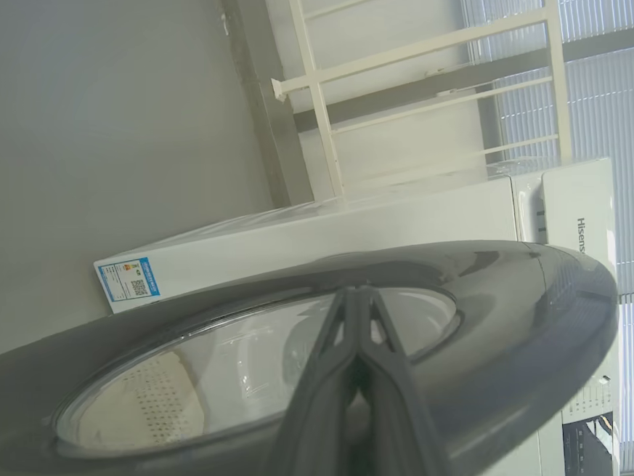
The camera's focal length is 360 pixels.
Question: Is the camera more than 0.54 meters away from pixel (224, 65)? Answer yes or no.
Answer: yes

Question: What's the range from the camera to pixel (120, 154)? [meters] Number only.
Answer: 0.705

Question: Could you estimate how far pixel (47, 19) is from the camera? [meters] Number only.
Answer: 0.612

Question: Tell me how far into the scene pixel (584, 472) sits, measured from the camera. [meters] Number only.
Answer: 0.468

Question: Could you work out the distance between pixel (84, 115) and pixel (47, 19)? [meters] Number only.
Answer: 0.158

Question: How far off is pixel (26, 194) from whoever took this picture? [meters] Number only.
Answer: 0.553

Question: Say which is nearer to the lens: pixel (217, 73) or pixel (84, 115).
Answer: pixel (84, 115)

Question: Based on this photo, what's the distance between pixel (584, 472) and pixel (224, 65)? [meters] Number only.
Answer: 1.200

